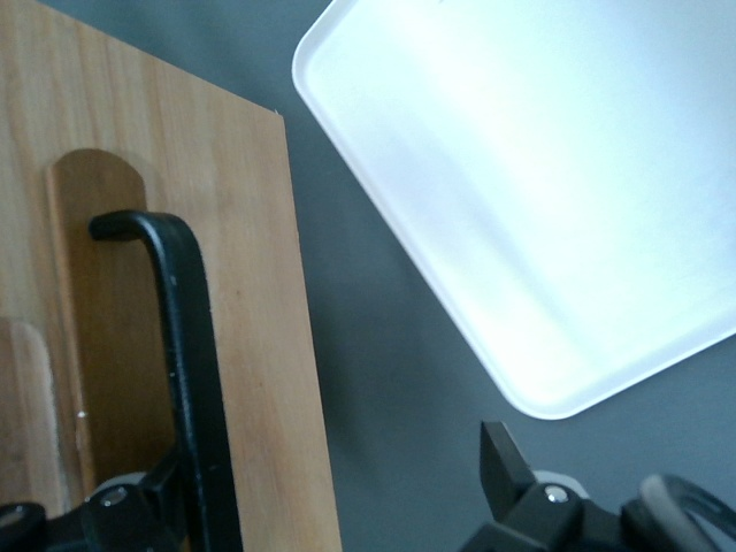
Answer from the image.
For the handle at <184, 345> and the spot at pixel <503, 273>, which is farther from the camera?
The spot at pixel <503, 273>
How far from the handle at <184, 345> is the spot at pixel <512, 404>?
Approx. 28.9 centimetres
Let me know whether the spot at pixel <526, 106> is farther from the camera than 20 centimetres. Answer yes or no.
Yes
